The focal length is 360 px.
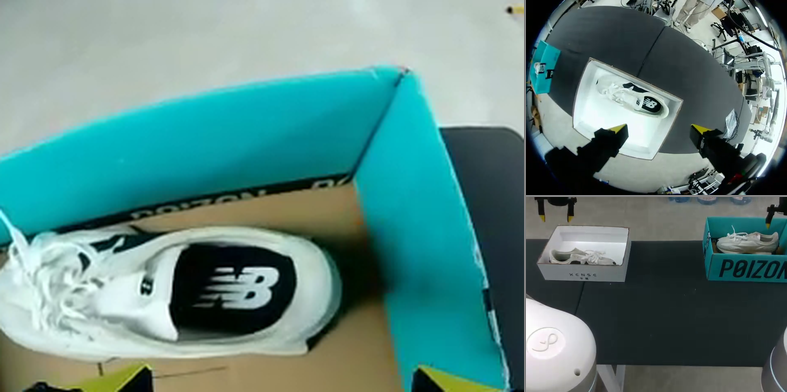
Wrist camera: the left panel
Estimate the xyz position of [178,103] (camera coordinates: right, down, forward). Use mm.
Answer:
(-41, -46, 171)

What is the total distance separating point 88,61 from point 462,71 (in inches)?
61.45

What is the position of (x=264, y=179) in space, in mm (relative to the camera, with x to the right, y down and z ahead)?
(1, -12, 273)

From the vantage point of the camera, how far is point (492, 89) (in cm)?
125.4

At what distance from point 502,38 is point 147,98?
162.8 cm

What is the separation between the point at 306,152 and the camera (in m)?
0.245

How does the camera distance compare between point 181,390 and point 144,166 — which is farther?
point 181,390

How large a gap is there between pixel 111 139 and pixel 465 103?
1.405 metres

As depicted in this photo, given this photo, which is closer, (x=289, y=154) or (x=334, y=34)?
(x=289, y=154)

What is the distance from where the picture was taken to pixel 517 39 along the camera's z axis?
1361mm

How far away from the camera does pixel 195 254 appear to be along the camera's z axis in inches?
9.96

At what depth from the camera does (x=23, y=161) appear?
0.572 feet

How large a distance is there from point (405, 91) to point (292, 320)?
0.451 ft

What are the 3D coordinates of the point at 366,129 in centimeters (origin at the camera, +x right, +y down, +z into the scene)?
(6.7, -4.4, 22.8)

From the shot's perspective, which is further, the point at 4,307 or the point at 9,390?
the point at 9,390

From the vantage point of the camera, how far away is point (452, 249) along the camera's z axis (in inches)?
6.26

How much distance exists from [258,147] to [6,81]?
5.889 ft

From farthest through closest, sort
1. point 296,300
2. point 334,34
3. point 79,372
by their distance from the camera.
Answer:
point 334,34 → point 79,372 → point 296,300

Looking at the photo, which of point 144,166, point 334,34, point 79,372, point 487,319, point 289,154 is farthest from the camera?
point 334,34

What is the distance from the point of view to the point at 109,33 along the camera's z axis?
140.5cm

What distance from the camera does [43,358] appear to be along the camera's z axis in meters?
0.267

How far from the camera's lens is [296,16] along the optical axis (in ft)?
4.532

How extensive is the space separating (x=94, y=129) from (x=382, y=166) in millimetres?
180
